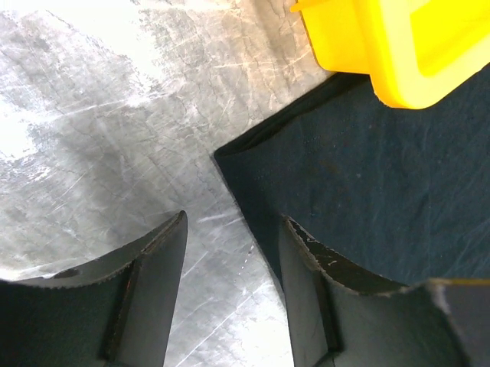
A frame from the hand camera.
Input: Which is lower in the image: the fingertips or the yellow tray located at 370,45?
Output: the fingertips
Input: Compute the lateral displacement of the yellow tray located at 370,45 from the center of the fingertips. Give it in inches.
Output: right by 1.9
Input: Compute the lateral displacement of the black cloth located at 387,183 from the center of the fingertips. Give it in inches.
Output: right by 4.1
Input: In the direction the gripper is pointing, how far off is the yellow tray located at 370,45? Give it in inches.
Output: 0.8
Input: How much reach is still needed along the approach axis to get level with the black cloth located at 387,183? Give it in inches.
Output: 2.0
